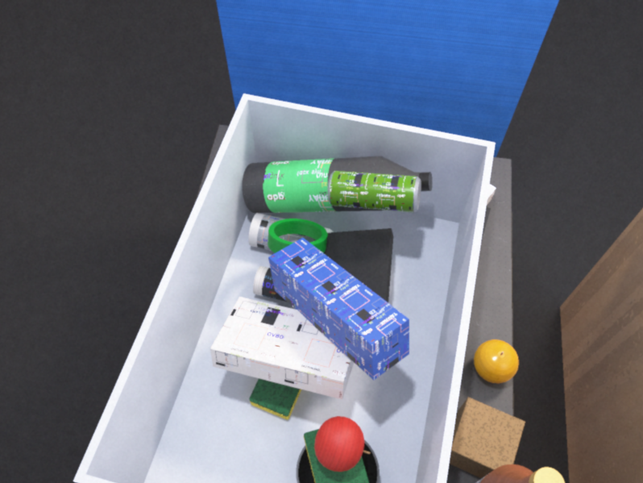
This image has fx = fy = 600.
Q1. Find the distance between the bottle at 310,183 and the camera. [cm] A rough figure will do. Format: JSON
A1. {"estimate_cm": 96}

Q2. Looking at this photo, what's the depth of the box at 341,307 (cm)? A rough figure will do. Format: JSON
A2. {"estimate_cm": 77}

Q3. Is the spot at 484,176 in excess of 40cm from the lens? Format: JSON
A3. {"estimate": true}

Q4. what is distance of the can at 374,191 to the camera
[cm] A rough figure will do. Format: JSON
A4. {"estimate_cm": 87}

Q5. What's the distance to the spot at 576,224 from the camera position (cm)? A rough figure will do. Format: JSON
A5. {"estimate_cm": 183}

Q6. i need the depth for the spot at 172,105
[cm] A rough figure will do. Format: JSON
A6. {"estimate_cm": 207}

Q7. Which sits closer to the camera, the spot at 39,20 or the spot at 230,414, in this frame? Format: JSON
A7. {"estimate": "spot at 230,414"}

